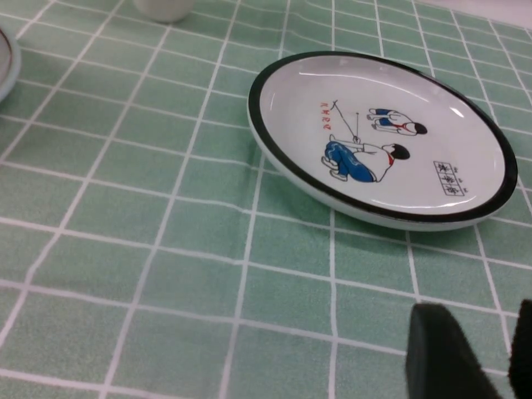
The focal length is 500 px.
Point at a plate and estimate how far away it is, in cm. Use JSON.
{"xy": [380, 140], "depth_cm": 37.0}
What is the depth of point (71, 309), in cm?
22.8
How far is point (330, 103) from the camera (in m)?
0.39
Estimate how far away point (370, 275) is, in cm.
28.2
